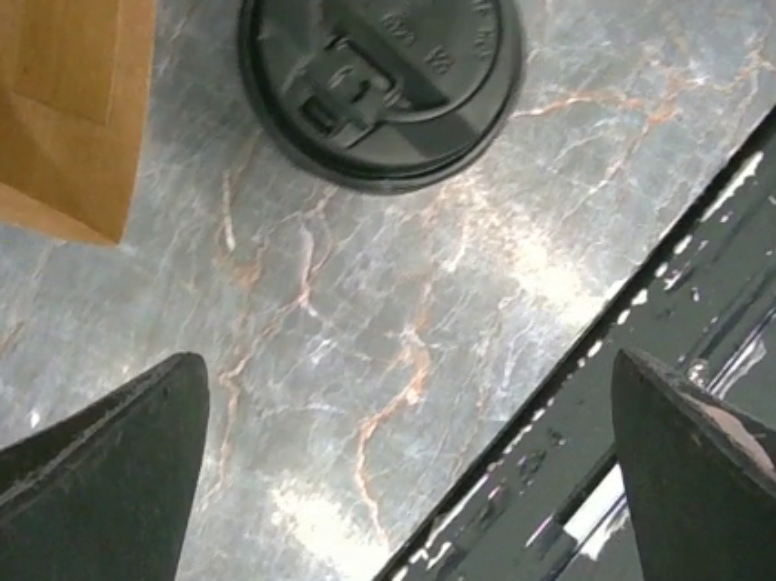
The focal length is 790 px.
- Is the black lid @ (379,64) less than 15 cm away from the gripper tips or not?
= Yes.
